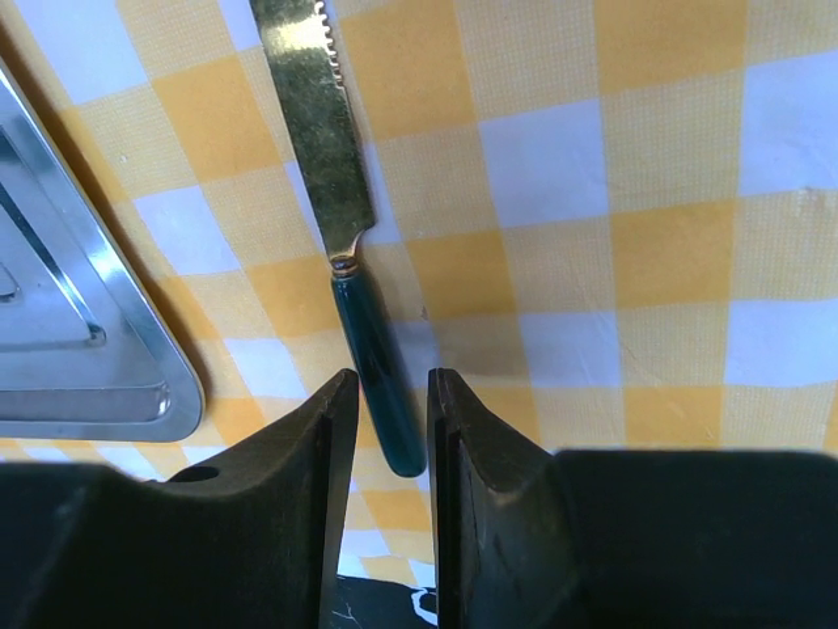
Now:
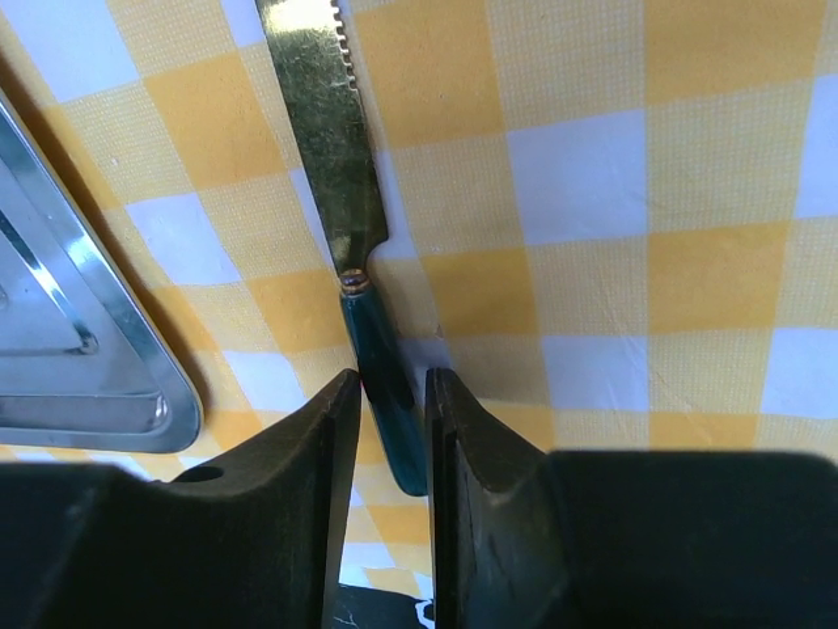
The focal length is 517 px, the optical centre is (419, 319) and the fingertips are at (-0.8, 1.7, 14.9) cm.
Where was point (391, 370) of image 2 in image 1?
[381, 352]
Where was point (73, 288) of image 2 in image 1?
[85, 283]
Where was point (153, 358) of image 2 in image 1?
[159, 348]
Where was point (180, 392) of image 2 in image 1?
[183, 381]
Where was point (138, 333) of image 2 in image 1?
[145, 324]
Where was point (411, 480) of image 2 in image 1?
[403, 463]
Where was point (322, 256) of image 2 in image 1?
[315, 242]
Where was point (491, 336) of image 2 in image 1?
[472, 316]
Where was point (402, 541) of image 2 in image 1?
[397, 527]
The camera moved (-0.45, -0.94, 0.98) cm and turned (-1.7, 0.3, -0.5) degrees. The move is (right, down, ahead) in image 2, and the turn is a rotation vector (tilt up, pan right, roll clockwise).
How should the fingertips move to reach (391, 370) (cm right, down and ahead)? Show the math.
In image 1: (381, 352)
Lens distortion: small
Without the rotation = (381, 352) rotated by (1.7, -0.3, 0.5) degrees = (378, 336)
Shift in y = 336 - 370 = -34 px
Pixels from centre = 336 - 319 = 17 px
Depth = (focal length * move down - pixels from centre * move ahead) / shift = (517 * (-0.94) - 17 * 0.98) / (-34) = (-485.98 - 16.66) / (-34) = -502.64 / (-34) = 14.8 cm
Right of the camera = (x - centre x) * depth / focal length = (391 - 419) * 14.8 / 517 = -0.8 cm
Down from the camera = (y - centre y) * depth / focal length = (370 - 319) * 14.8 / 517 = 1.5 cm
Offset = (right, down, depth) - fingertips = (-0.8, 1.5, 14.8) - (-0.8, 1.7, 14.9) = (0.0, -0.2, -0.1) cm
Would the fingertips close on that exact spot? yes
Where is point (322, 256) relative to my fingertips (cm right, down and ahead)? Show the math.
In image 1: (315, 242)
Lens distortion: small
Without the rotation = (315, 242) rotated by (1.7, -0.3, 0.5) degrees = (312, 225)
Shift in y = 225 - 256 = -31 px
Pixels from centre = 225 - 319 = -94 px
Depth = (focal length * move down - pixels from centre * move ahead) / shift = (517 * (-0.94) - (-94) * 0.98) / (-31) = (-485.98 - (-92.12)) / (-31) = -393.86 / (-31) = 12.7 cm
Right of the camera = (x - centre x) * depth / focal length = (322 - 419) * 12.7 / 517 = -2.4 cm
Down from the camera = (y - centre y) * depth / focal length = (256 - 319) * 12.7 / 517 = -1.5 cm
Offset = (right, down, depth) - fingertips = (-2.4, -1.5, 12.7) - (-0.8, 1.7, 14.9) = (-1.6, -3.2, -2.2) cm
Would the fingertips close on that exact spot? no
